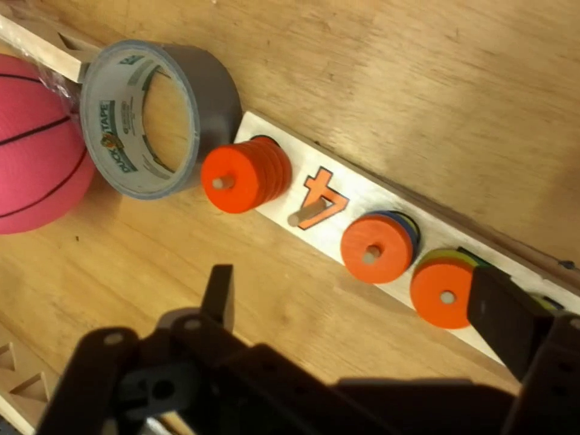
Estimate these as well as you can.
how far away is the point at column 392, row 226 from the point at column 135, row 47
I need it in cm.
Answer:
16.9cm.
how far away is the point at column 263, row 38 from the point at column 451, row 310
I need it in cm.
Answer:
18.3cm.
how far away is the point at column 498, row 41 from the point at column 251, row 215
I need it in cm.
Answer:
17.0cm.
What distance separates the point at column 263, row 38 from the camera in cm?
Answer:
26.2cm.
